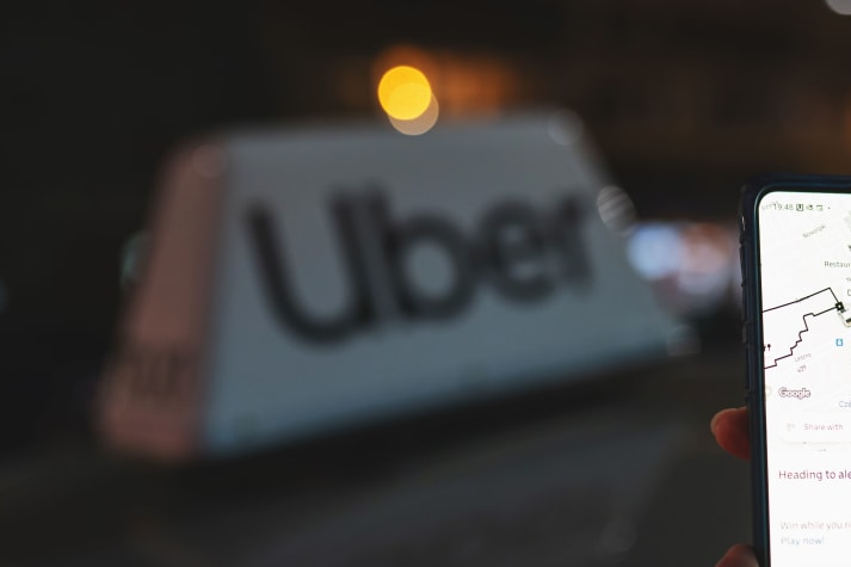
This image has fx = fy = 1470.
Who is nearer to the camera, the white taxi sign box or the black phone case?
The black phone case, I think.
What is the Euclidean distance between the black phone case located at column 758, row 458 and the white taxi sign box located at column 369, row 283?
Straight line: 0.403 metres.
